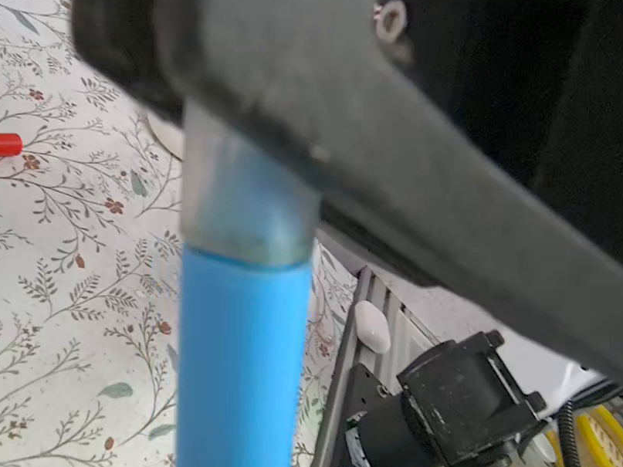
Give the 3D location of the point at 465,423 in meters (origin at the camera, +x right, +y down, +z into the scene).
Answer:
(0.105, 0.128, 0.390)

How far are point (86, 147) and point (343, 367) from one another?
0.33 meters

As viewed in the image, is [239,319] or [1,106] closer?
[239,319]

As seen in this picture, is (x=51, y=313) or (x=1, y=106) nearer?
(x=51, y=313)

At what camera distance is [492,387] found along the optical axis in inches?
15.41

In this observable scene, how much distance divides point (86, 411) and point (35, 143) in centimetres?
22.6

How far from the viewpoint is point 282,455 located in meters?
0.06

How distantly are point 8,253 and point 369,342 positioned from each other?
15.65 inches

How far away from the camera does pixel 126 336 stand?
357 millimetres

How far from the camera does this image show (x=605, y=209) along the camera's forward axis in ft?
0.25

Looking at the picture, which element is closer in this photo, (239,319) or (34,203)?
(239,319)

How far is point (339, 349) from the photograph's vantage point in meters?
0.57

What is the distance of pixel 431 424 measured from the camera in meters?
0.40

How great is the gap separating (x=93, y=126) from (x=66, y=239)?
0.506 ft

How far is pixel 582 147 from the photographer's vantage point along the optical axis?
78 mm

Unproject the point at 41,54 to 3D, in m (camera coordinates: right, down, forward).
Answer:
(-0.273, -0.169, 0.490)

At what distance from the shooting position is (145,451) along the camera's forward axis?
0.31 m
